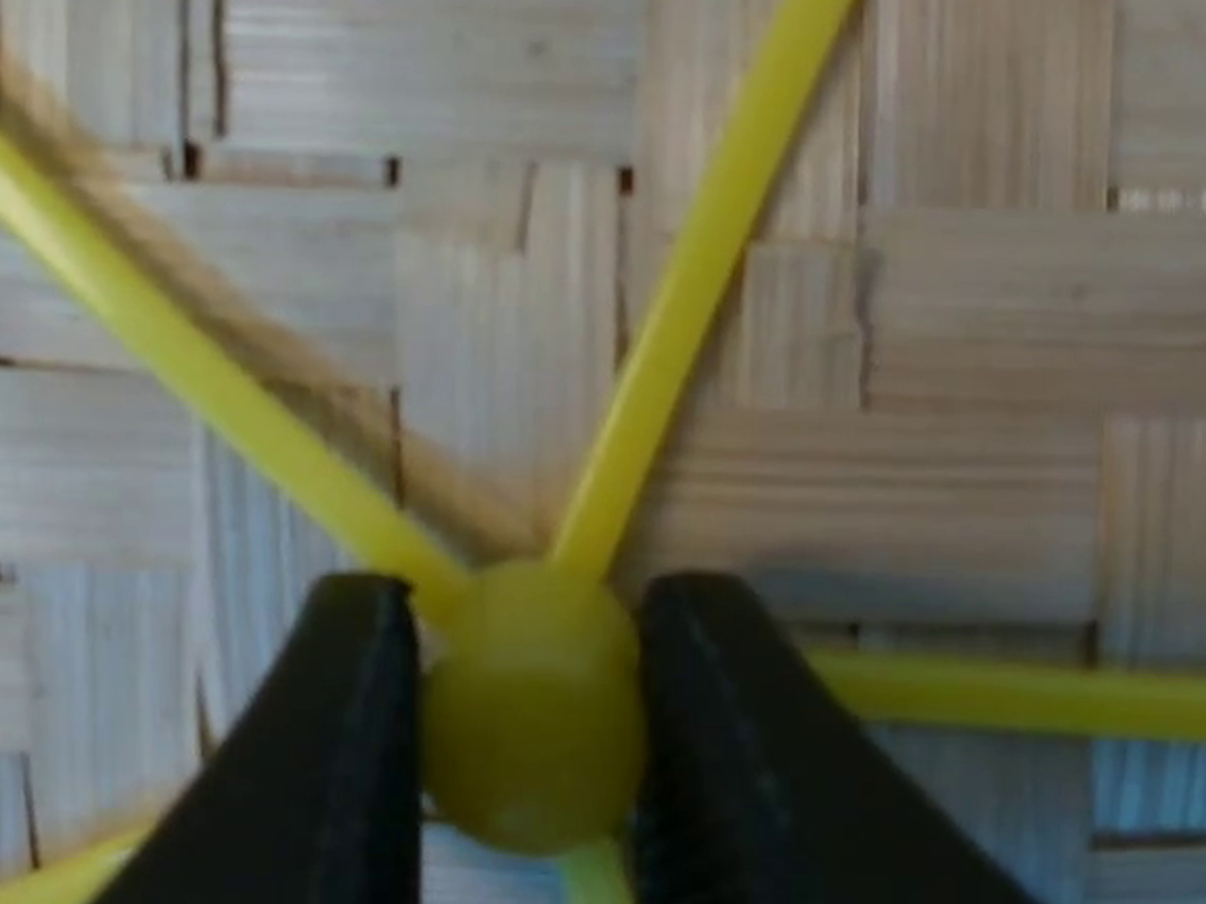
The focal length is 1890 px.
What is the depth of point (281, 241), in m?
0.117
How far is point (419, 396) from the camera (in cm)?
11.6
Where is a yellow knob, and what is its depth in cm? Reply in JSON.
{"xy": [530, 687], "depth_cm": 10.5}
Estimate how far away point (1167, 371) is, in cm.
11.2
